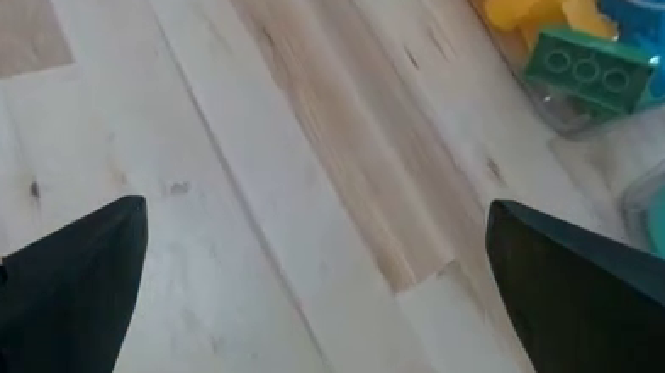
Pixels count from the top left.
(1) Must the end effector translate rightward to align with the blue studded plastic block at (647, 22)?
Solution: Yes
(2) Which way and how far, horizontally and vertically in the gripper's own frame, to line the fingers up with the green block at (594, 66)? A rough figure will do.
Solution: Right: 0.18 m, down: 0.02 m
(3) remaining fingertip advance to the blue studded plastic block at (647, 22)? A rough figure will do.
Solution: About 0.24 m
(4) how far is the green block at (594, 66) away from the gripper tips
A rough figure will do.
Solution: About 0.28 m
